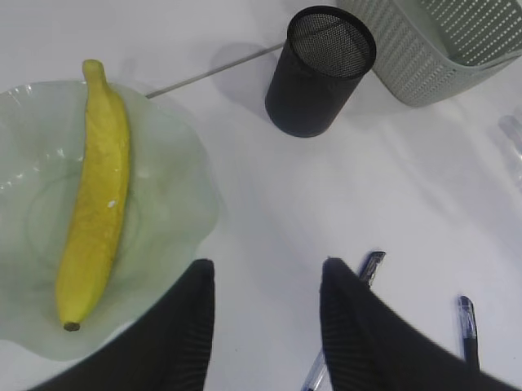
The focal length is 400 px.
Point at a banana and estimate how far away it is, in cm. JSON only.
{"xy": [94, 195], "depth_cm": 31.7}
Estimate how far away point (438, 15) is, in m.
0.52
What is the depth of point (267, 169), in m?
0.41
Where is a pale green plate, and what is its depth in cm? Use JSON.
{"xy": [179, 171], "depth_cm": 35.7}
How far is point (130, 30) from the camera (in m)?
0.44
